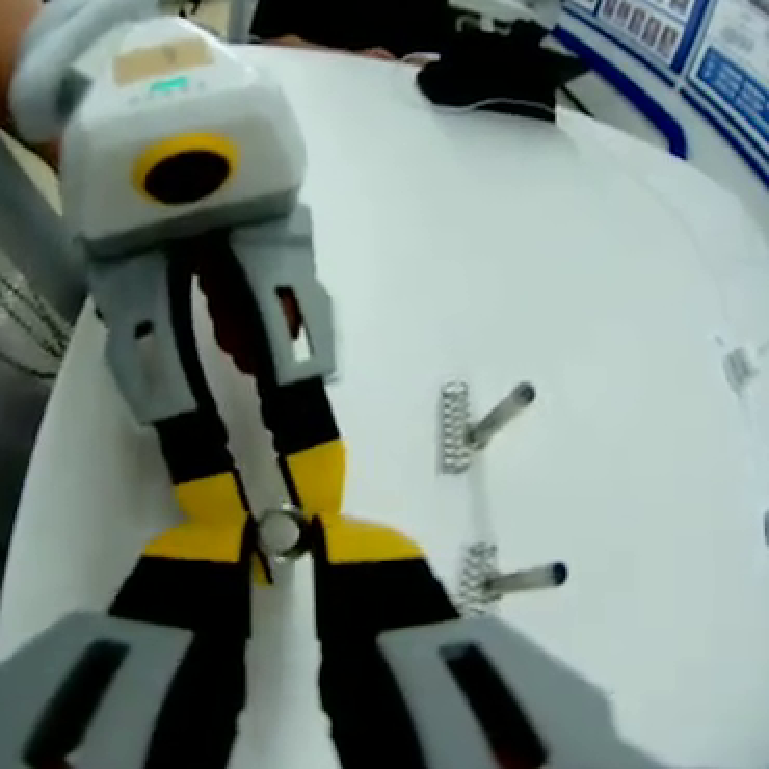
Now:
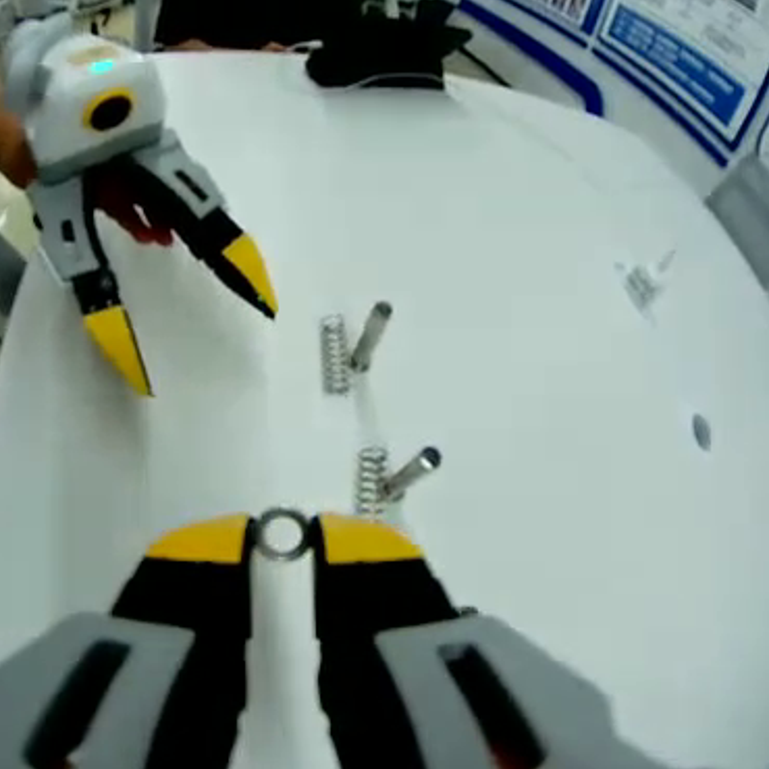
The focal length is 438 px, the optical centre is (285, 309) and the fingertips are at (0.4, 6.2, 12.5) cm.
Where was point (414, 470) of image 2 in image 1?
[534, 581]
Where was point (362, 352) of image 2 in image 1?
[485, 430]
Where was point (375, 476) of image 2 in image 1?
[478, 572]
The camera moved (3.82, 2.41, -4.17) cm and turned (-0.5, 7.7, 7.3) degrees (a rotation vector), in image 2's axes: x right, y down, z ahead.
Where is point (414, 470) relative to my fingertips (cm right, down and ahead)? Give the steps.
Same point in image 1: (534, 581)
Lens distortion: too large to triangulate
Depth ≈ 19.4 cm
Right of the camera ≈ 6.2 cm
Down from the camera ≈ 7.8 cm
Offset = (right, down, depth) - fingertips = (6.2, 7.8, 19.4) - (0.4, 6.2, 12.5) = (5.8, 1.6, 6.9) cm
Is that point where the fingertips would close? no
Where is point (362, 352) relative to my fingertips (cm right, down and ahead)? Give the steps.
Same point in image 1: (485, 430)
Lens distortion: too large to triangulate
Depth ≈ 26.7 cm
Right of the camera = (x - centre x) * depth / focal length = (362 - 285) * 26.7 / 438 = 4.7 cm
Down from the camera = (y - centre y) * depth / focal length = (352 - 309) * 26.7 / 438 = 2.6 cm
Offset = (right, down, depth) - fingertips = (4.7, 2.6, 26.7) - (0.4, 6.2, 12.5) = (4.3, -3.6, 14.2) cm
Is that point where the fingertips would close? no
